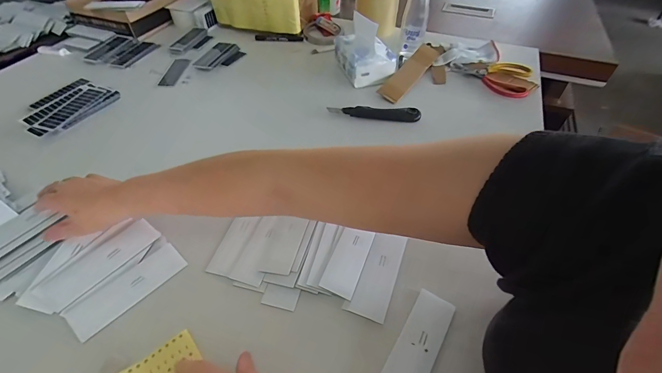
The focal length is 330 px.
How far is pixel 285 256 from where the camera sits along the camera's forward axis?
432mm

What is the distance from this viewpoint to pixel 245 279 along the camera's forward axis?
0.43 metres

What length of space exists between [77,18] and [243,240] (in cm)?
87.9

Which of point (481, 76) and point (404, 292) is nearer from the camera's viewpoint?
point (404, 292)

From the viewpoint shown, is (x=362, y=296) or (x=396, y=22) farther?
(x=396, y=22)

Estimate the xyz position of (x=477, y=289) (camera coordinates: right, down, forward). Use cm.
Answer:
(18.3, 12.8, 40.9)

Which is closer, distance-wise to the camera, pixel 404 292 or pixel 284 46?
pixel 404 292

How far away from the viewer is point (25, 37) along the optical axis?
0.99 metres

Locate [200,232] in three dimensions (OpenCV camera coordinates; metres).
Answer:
(-0.185, 0.065, 0.465)

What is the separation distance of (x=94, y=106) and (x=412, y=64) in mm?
673

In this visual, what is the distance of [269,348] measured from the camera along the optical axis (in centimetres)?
37.6

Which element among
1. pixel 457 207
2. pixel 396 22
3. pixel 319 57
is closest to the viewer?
pixel 457 207

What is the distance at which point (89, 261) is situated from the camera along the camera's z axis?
16.98 inches

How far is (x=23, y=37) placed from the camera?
3.241 ft

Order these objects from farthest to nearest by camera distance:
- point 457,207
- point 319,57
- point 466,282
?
point 319,57
point 466,282
point 457,207

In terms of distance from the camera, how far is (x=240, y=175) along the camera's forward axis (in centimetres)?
35.2

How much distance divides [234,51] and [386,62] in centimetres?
39.2

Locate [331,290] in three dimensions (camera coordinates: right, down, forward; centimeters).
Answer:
(0.0, 13.0, 40.9)

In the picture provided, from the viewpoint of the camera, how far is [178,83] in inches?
29.67

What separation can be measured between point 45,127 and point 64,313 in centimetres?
39.8

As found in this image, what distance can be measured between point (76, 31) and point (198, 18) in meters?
0.33

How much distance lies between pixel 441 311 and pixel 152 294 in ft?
1.18

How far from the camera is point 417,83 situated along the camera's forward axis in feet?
2.37
